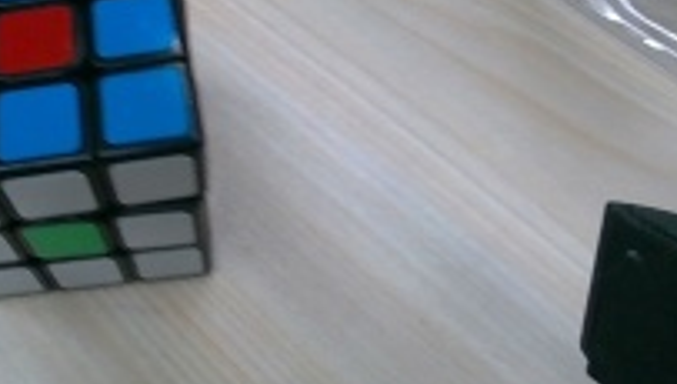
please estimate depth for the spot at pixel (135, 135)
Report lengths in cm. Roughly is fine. about 12 cm
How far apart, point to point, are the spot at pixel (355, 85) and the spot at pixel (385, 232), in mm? about 43 mm
